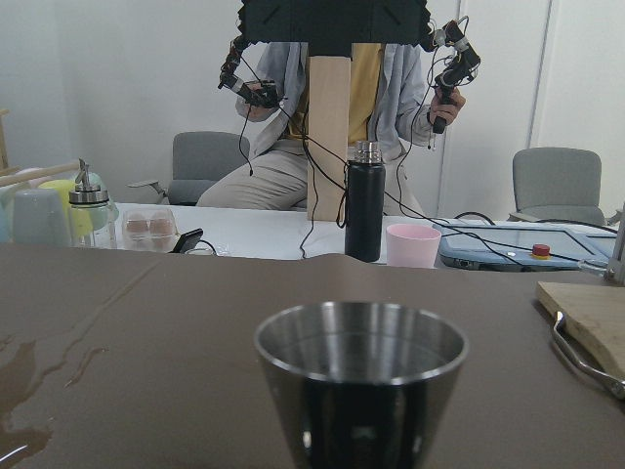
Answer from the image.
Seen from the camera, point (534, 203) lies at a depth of 1944 mm.
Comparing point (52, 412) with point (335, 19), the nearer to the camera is point (52, 412).
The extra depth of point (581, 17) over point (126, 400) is 1873 mm.
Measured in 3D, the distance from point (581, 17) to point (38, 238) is 2510 mm.
